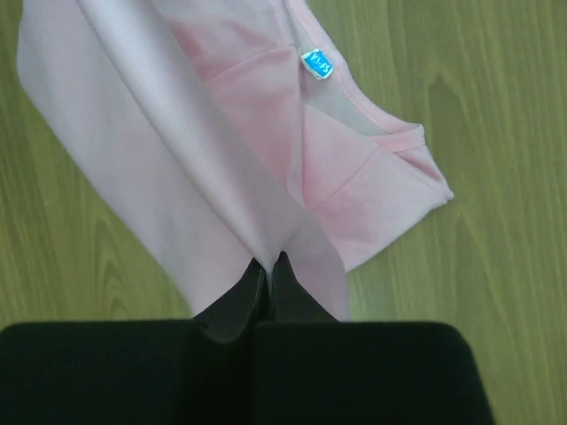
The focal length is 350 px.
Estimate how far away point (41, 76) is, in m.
0.269
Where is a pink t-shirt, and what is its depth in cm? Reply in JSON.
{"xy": [164, 86], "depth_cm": 11.7}
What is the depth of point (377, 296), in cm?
27.3
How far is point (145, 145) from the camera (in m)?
0.267
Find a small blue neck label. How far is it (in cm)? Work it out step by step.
Location: (315, 61)
Edges: (309, 52), (326, 77)
Span in pixels = √((326 - 309)² + (77 - 52)²) = 30 px
True span ≈ 2.2 cm
Depth = focal length · true span / span in pixels = 350 · 2.2 / 30 = 25.7 cm
